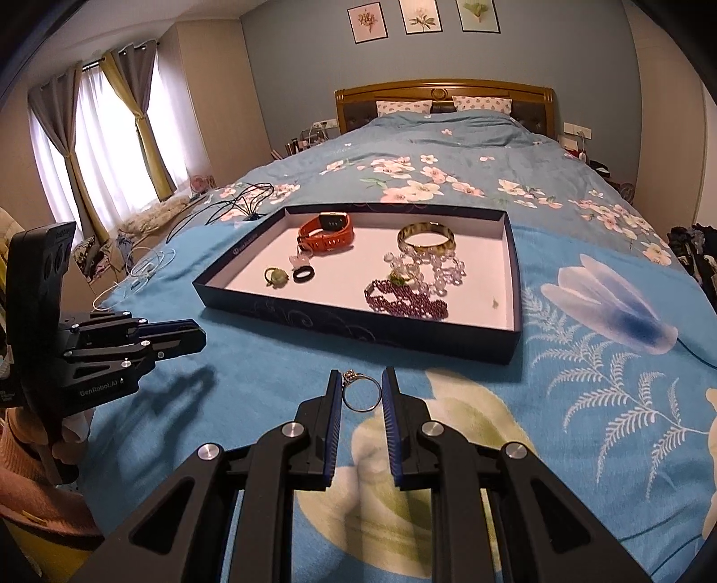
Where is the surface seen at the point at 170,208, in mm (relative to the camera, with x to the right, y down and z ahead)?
(-1573, -847, 1778)

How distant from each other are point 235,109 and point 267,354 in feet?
9.52

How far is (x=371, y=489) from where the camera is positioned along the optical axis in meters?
0.12

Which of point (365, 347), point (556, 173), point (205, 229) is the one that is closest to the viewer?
point (365, 347)

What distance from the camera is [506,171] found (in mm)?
766

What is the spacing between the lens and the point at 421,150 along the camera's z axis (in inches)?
35.76

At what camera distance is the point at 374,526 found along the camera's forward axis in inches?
4.15

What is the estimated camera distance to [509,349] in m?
0.15

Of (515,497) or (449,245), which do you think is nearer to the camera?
(515,497)

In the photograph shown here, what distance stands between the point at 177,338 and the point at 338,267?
6.59 inches

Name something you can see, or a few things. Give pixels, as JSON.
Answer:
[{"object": "silver ring", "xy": [361, 393]}]

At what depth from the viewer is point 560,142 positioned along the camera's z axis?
4.552 ft

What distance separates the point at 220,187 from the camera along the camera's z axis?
217.0 cm

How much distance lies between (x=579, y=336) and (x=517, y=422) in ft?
0.32

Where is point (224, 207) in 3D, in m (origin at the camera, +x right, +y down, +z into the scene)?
(-0.505, -0.383, 0.883)

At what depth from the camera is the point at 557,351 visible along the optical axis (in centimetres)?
15.8

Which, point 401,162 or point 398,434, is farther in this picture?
point 401,162

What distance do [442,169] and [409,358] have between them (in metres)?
0.78
